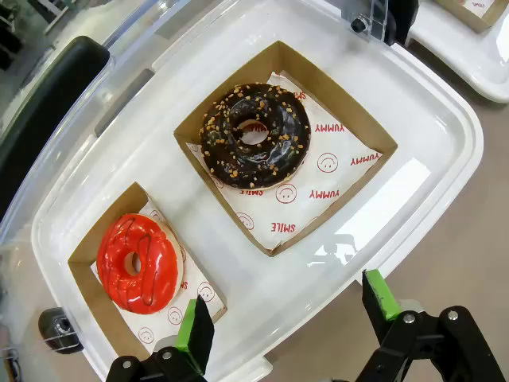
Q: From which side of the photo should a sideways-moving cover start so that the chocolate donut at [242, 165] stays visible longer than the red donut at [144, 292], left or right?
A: Left
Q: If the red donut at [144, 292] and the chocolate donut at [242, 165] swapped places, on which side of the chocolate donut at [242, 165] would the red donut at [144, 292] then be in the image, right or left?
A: Right
